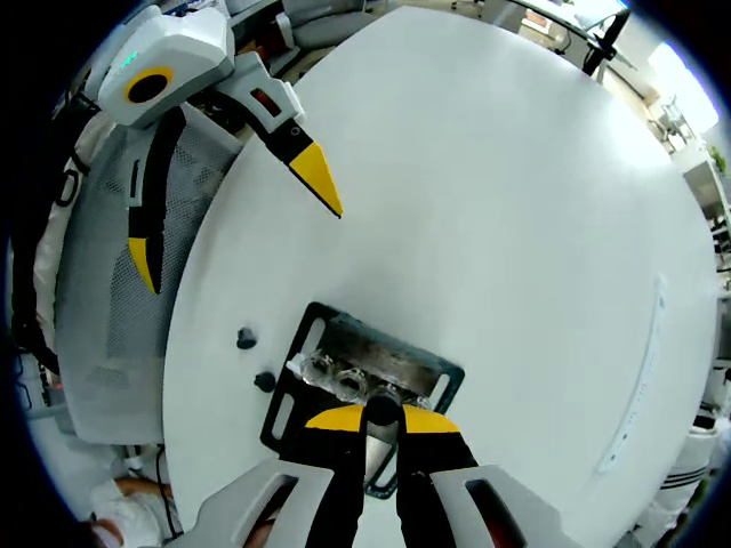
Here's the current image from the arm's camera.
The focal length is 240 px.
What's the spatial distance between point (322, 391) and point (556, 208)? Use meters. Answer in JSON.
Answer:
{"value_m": 0.280}
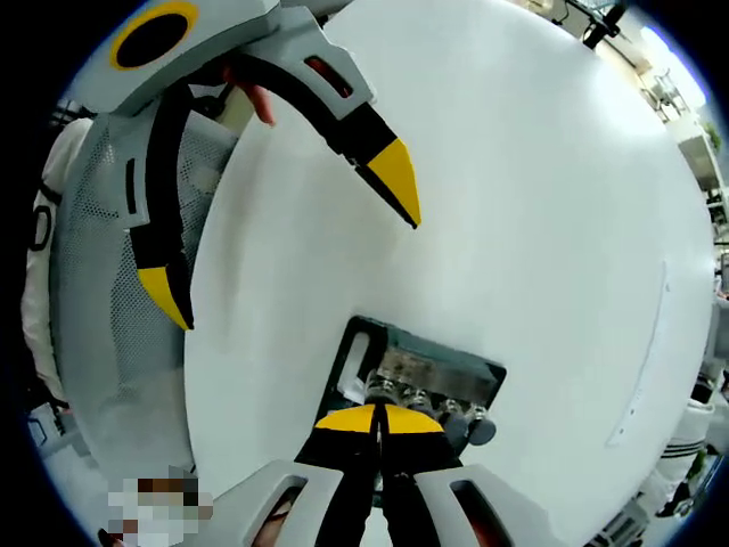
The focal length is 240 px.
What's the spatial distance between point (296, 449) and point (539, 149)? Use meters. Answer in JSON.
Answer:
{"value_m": 0.376}
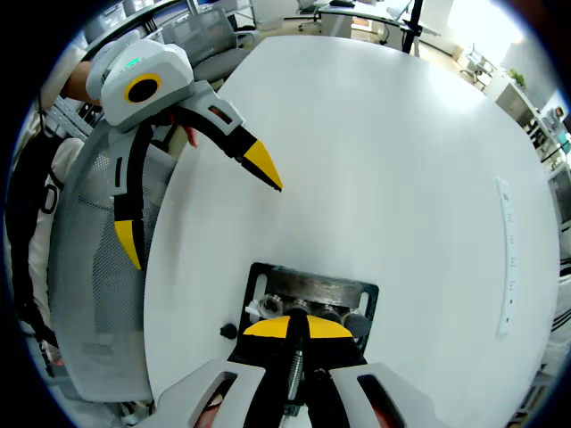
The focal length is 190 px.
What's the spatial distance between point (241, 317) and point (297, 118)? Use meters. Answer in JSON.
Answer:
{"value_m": 0.274}
